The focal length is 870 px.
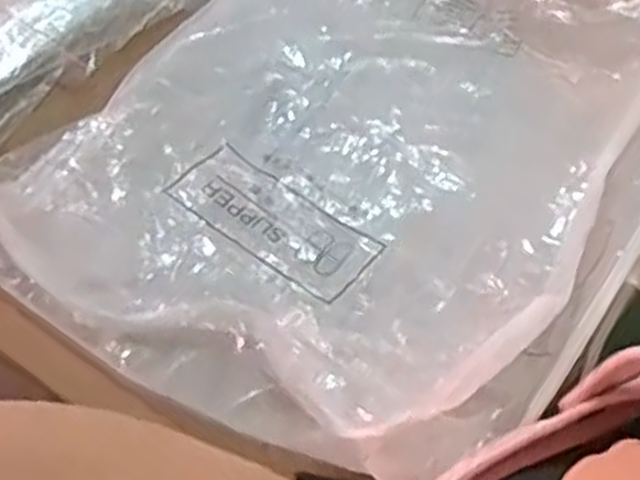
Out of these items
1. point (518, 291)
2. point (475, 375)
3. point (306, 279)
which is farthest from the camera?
point (306, 279)

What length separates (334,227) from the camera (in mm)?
492

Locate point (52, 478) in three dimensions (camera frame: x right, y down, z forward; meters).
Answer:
(-0.074, 0.067, 0.260)

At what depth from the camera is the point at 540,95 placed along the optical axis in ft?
1.720

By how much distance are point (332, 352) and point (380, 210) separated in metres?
0.109

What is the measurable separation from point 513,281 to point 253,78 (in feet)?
0.723

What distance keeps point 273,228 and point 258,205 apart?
0.019m

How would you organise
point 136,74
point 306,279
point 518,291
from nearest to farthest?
point 518,291 < point 306,279 < point 136,74

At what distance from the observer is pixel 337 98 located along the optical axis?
1.796 feet

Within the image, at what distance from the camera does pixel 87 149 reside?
49.9 cm

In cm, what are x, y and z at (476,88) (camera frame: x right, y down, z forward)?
(9.9, -9.6, 54.3)

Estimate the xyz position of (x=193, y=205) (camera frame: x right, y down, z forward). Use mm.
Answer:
(-69, -20, 493)

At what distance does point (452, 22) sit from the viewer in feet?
1.915

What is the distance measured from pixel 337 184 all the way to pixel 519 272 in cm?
13.0

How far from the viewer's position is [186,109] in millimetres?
529

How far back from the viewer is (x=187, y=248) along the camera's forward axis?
0.479 m

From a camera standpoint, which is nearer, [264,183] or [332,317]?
[332,317]

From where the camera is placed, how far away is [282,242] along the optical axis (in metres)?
0.483

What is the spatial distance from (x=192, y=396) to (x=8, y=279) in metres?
0.125

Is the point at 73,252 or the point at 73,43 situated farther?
the point at 73,43

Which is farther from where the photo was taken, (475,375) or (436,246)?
(436,246)

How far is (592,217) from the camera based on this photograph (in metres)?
0.433

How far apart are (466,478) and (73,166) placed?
0.278 meters
